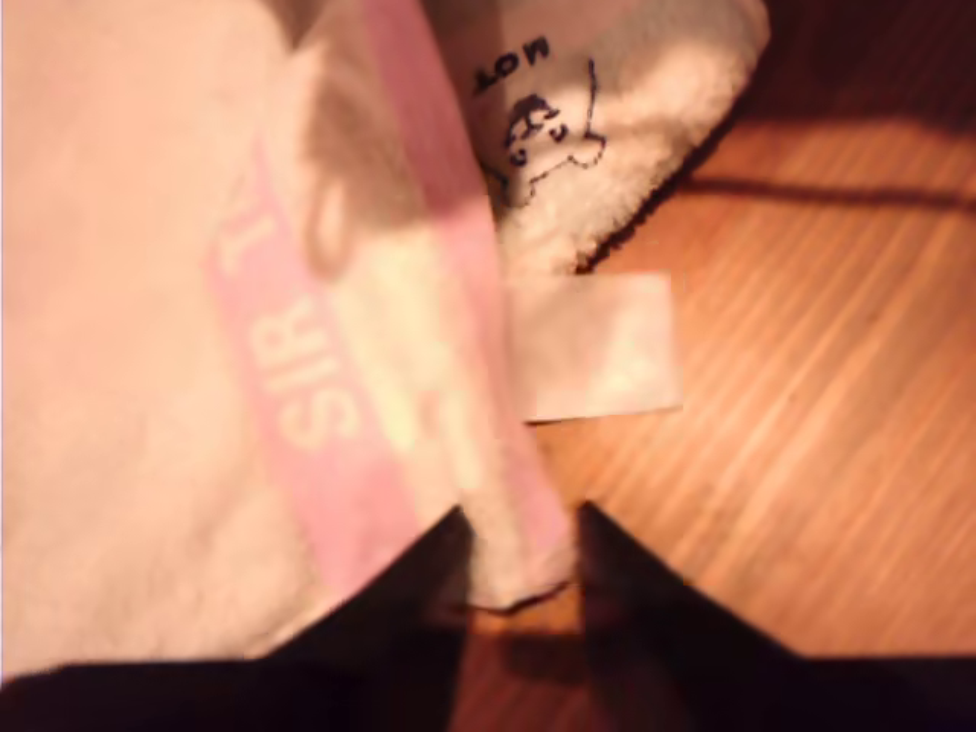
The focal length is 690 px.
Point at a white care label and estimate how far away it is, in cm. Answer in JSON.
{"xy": [597, 343], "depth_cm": 14.2}
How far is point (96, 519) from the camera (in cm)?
15.4
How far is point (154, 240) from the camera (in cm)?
17.1
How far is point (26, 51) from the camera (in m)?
0.196
